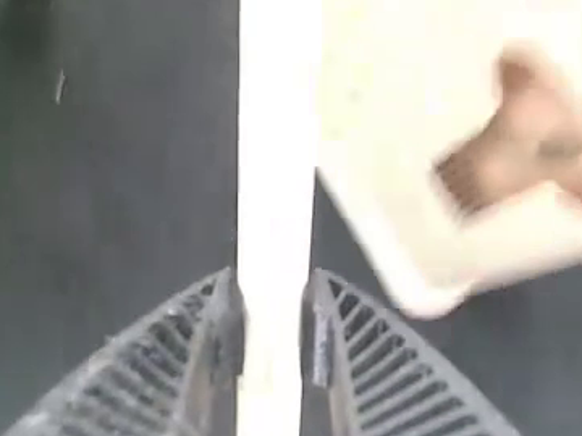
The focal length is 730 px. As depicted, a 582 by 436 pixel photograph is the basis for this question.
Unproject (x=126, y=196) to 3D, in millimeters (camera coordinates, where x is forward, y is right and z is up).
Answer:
(262, -58, 8)

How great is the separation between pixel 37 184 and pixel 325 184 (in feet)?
0.346

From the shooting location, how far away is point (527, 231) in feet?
0.715

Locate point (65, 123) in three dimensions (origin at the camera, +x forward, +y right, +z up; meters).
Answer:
(0.262, -0.080, 0.034)

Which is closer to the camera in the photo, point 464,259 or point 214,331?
point 214,331

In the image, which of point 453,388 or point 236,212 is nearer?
point 453,388

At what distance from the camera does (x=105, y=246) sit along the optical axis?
0.843ft

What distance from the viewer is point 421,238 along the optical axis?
26.6 cm

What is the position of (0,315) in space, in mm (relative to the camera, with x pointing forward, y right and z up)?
(244, -94, -32)

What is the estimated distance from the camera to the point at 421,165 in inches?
9.61

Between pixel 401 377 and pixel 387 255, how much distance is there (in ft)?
0.600

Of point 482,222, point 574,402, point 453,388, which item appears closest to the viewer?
point 453,388

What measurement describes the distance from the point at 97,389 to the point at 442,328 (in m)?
0.209

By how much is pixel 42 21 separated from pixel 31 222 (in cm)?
7.4

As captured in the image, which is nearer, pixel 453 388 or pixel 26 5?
pixel 453 388

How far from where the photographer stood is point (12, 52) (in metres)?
0.262

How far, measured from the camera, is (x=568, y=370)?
11.78 inches

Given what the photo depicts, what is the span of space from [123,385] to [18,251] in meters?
0.166

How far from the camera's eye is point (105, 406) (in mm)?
95

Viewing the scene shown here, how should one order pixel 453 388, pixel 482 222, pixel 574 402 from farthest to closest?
pixel 574 402, pixel 482 222, pixel 453 388

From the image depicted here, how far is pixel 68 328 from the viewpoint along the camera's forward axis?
249 mm

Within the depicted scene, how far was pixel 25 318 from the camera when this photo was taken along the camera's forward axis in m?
0.246

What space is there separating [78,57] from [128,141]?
0.036m
